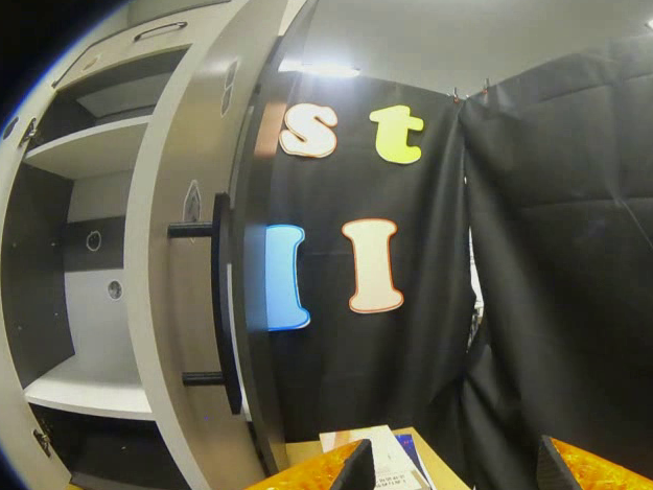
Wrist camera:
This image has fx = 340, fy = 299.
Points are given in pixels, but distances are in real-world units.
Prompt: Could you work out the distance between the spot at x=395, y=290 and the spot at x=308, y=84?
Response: Around 875 millimeters

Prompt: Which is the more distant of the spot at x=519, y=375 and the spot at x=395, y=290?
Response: The spot at x=395, y=290

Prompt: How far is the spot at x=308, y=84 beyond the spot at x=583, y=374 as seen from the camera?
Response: Around 544 millimeters

